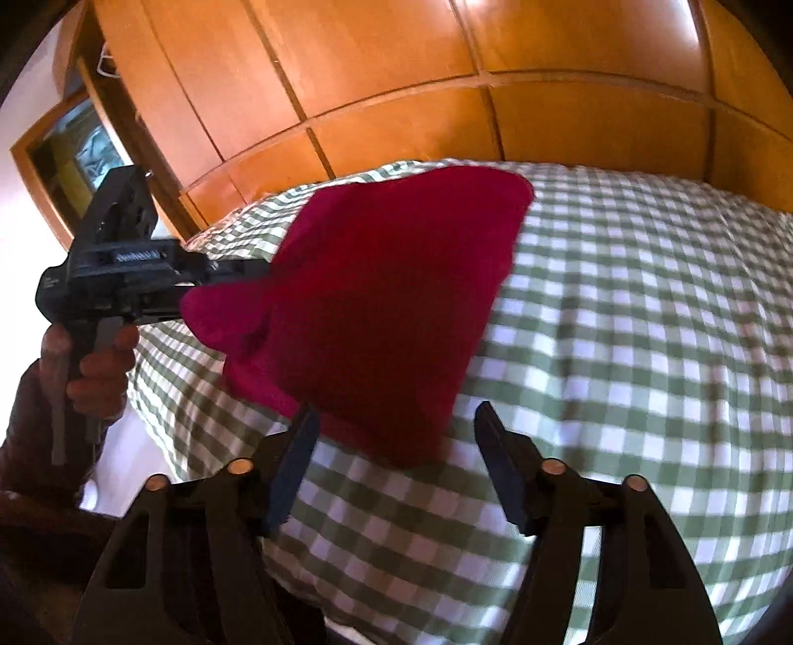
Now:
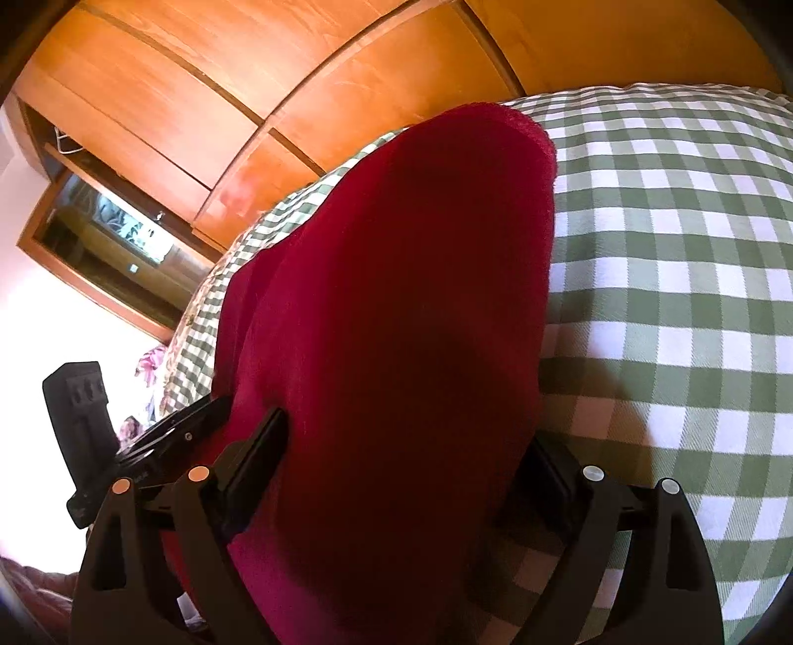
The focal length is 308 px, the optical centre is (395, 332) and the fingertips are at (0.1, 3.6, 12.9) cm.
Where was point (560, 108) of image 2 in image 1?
[542, 179]
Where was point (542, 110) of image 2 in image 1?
[530, 177]
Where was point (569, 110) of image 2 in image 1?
[547, 182]
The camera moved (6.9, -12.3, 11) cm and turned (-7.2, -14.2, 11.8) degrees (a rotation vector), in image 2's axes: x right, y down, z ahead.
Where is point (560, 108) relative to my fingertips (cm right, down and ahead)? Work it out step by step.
Same point in image 1: (542, 179)
Lens distortion: too large to triangulate
Depth by eye ≈ 16.0 cm
Right of the camera ≈ 12.4 cm
Down from the camera ≈ -16.8 cm
Offset = (right, down, depth) − fingertips = (12.4, -16.8, 16.0) − (0.1, 3.6, 12.9) = (12.3, -20.4, 3.1) cm
Between the fingers? no
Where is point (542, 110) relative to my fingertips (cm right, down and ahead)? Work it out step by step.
Same point in image 1: (530, 177)
Lens distortion: too large to triangulate
Depth by eye ≈ 17.2 cm
Right of the camera ≈ 11.4 cm
Down from the camera ≈ -17.2 cm
Offset = (right, down, depth) − fingertips = (11.4, -17.2, 17.2) − (0.1, 3.6, 12.9) = (11.3, -20.8, 4.3) cm
Between the fingers? no
